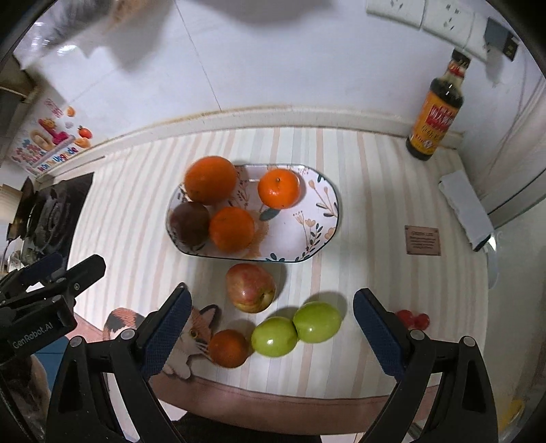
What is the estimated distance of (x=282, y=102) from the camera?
0.346m

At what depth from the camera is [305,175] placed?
32.2cm

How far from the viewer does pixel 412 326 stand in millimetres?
237

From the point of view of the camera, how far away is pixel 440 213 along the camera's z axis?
289 millimetres

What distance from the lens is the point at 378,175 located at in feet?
1.079

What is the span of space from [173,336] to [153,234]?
0.323 m

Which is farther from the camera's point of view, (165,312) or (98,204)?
(98,204)

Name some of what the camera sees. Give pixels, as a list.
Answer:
- stove [41,218]

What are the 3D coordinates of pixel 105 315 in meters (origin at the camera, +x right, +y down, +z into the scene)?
(-0.343, 0.174, 0.312)

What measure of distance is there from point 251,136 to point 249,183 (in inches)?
4.82

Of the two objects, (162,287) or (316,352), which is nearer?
(316,352)

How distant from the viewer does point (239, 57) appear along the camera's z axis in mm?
253

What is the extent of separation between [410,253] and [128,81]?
1.985 feet

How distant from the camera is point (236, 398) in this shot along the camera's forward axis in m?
0.242

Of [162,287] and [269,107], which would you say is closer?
[162,287]

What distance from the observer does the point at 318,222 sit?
1.000 ft

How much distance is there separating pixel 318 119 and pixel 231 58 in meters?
0.203

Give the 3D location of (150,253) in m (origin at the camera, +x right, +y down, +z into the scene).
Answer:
(-0.221, 0.041, 0.341)
